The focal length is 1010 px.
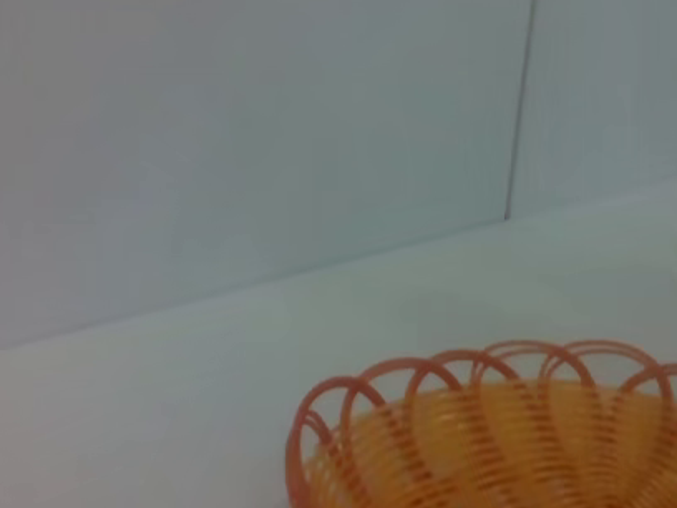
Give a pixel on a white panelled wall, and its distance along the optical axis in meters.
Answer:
[238, 90], 0.488 meters

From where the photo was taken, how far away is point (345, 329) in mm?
490

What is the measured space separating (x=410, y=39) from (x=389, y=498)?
1.021ft

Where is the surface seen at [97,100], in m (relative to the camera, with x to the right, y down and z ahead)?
(-0.104, -0.066, 0.438)

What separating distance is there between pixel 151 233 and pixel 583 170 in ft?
1.174

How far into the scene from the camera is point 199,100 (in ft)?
1.556

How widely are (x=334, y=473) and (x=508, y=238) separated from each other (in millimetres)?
365

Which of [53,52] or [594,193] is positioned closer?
[53,52]

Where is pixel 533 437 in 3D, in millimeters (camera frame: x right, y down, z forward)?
(67, 63, 347)

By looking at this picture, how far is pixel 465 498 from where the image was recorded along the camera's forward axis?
329mm

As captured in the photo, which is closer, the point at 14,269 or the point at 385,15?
the point at 14,269

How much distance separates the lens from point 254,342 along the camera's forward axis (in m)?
0.470

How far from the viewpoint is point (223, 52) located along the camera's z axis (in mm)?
475

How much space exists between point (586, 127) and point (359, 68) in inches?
9.13

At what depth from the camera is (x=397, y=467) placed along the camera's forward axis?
323mm

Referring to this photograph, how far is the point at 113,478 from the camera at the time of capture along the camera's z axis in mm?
355

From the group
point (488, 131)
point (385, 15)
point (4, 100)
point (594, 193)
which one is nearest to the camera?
point (4, 100)

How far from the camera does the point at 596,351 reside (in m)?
0.480
